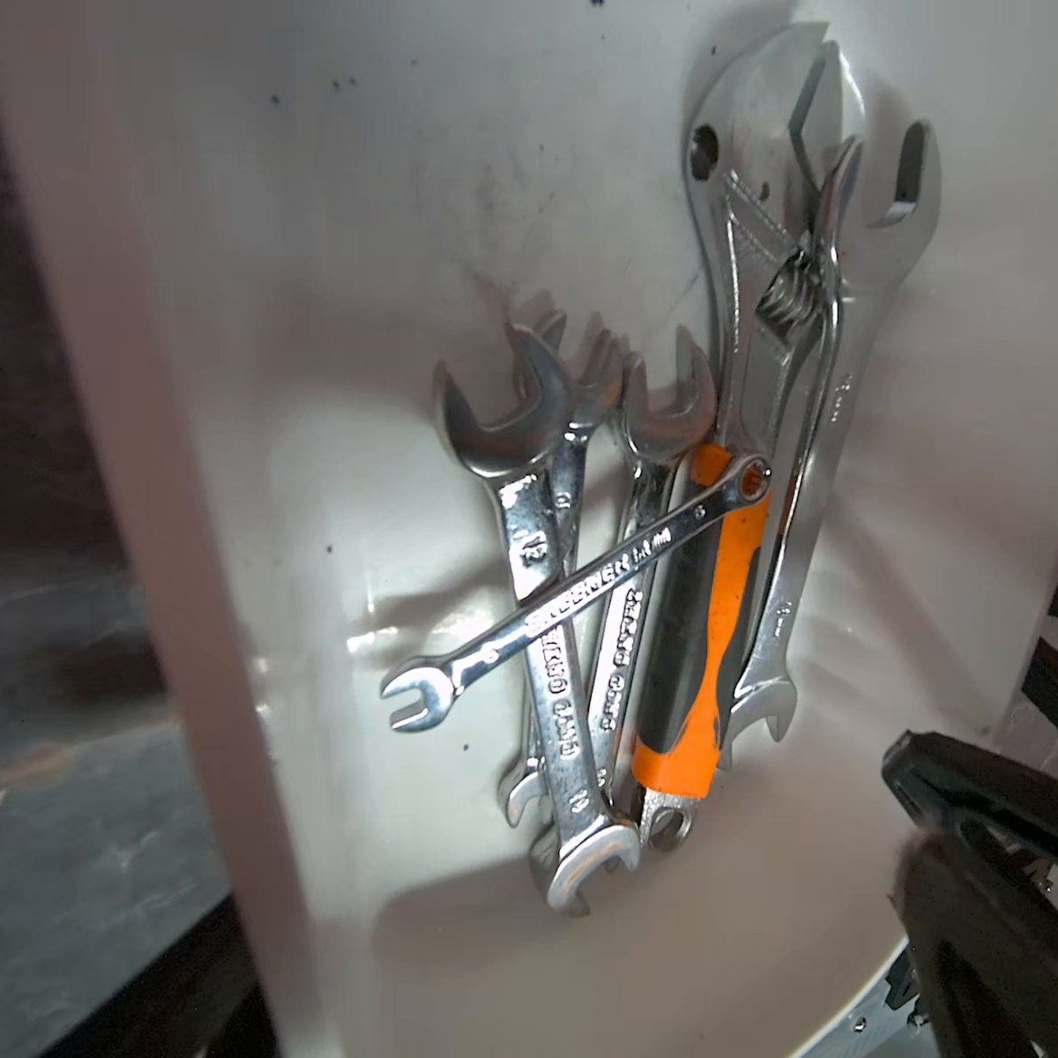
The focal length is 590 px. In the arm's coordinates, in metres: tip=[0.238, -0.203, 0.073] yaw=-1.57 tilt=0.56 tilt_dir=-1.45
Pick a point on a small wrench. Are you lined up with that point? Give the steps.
Small wrench: at (574, 594)
Going straight down, the gripper lands at: (496, 678)
Error right in the picture ≈ 0.016 m
Error up in the picture ≈ 0.020 m
Picture right, in the arm's axes = (cos(yaw), sin(yaw)) = (cos(-1.57), sin(-1.57)) = (0.001, -1.000)
Picture up, in the arm's axes = (-sin(yaw), cos(yaw)) = (1.000, 0.001)
Move = error right · picture right + error up · picture up = 0.016 · (0.001, -1.000) + 0.020 · (1.000, 0.001) = (0.020, -0.016) m
New position = tip + move = (0.238, -0.203) + (0.020, -0.016) = (0.258, -0.219) m
Length of the move = √(0.020² + (-0.016)²) = 0.026 m
Lined up (within 0.02 m)? 0.026 ≥ 0.02, so no
